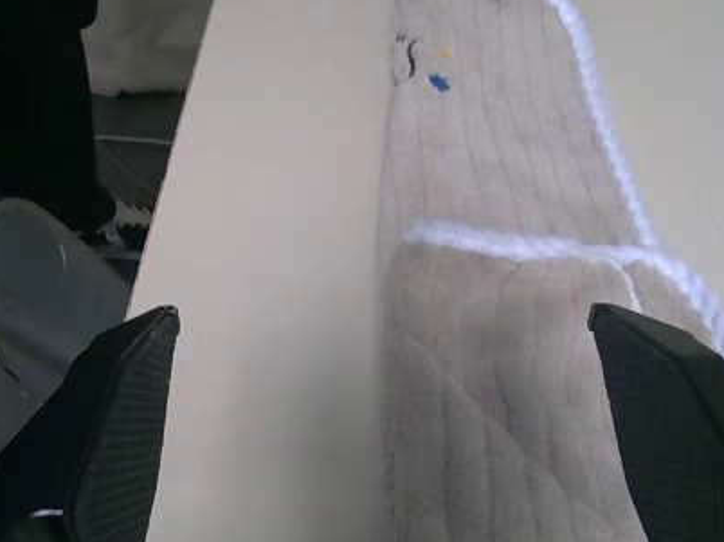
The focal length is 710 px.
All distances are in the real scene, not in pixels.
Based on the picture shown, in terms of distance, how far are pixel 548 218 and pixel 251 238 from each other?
0.12m

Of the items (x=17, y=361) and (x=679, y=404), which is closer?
(x=679, y=404)

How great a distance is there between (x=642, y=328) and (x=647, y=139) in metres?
0.27

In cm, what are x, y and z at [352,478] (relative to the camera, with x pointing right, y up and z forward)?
(-0.3, -6.9, 23.4)

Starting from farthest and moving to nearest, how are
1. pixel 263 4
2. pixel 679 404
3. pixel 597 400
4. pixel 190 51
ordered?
pixel 190 51 → pixel 263 4 → pixel 597 400 → pixel 679 404

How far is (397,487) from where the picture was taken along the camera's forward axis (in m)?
0.23

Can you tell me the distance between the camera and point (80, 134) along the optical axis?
0.91m

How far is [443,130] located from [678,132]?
0.410 ft

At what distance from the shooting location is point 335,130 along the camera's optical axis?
1.094 ft

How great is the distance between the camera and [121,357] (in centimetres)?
10.2

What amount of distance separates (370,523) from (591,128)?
0.691 feet

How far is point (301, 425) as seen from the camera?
0.795 ft

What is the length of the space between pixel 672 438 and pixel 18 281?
1.327 ft

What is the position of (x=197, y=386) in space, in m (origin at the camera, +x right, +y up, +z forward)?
(-0.058, -0.041, 0.246)

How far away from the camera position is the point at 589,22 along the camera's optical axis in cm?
41.0

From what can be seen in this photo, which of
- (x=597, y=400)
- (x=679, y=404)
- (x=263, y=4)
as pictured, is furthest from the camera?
(x=263, y=4)

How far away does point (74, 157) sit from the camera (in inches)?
36.14

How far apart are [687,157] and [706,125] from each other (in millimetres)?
31

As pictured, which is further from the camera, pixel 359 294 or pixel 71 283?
pixel 71 283

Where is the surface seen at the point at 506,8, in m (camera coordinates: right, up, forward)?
(0.080, 0.146, 0.400)

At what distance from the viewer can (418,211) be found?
0.981 ft

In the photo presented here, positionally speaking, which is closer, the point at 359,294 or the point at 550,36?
the point at 359,294

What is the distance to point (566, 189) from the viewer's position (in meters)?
0.31
